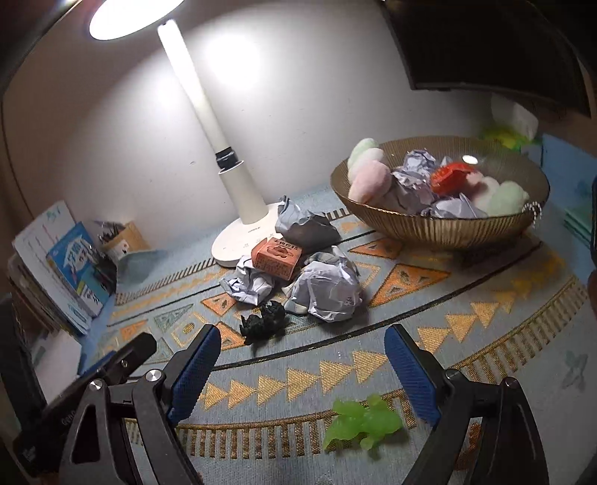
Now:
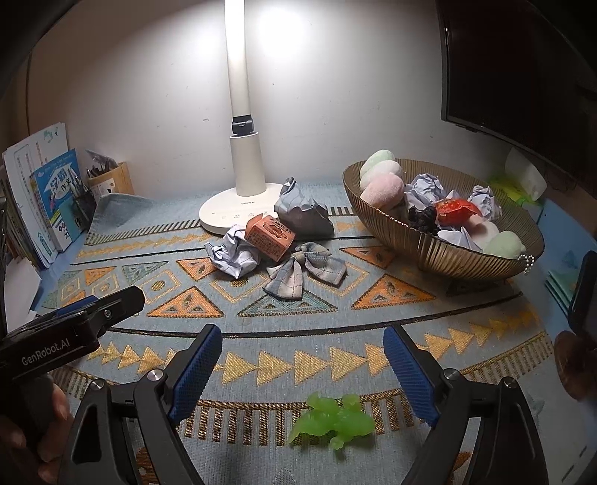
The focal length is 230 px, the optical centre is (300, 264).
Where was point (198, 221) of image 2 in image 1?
[213, 259]
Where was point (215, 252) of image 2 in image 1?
[231, 285]
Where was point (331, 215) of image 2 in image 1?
[334, 218]
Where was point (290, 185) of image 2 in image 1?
[285, 204]
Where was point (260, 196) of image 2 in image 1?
[264, 220]
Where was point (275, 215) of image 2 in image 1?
[279, 236]
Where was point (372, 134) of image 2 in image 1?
[353, 127]
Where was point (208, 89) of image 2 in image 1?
[185, 134]
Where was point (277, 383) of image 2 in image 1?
[307, 396]
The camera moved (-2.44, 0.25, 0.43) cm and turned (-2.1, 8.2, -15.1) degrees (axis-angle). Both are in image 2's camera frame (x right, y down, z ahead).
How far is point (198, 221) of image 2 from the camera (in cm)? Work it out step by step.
In image 1: (213, 259)
Lens distortion: too large to triangulate
Depth by eye: about 33.3 cm
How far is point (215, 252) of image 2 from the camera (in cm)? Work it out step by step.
In image 1: (231, 285)
Lens distortion: small
With the camera's turn undone = (231, 285) rotated by (2.1, -8.2, 15.1) degrees = (192, 253)
Disparity in x = 192 - 215 = -23 px
Pixels from centre = 192 - 300 = -108 px
Depth = (focal length * move right - pixels from centre * move ahead) / disparity = (230 * (-2.44) - (-108) * 0.43) / (-23) = (-561.2 - (-46.44)) / (-23) = -514.76 / (-23) = 22.4 cm
